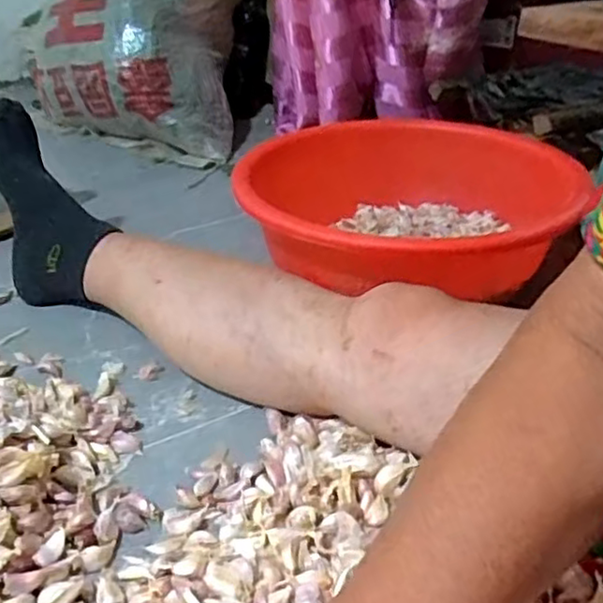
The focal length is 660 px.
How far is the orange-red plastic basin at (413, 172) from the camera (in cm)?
77.2
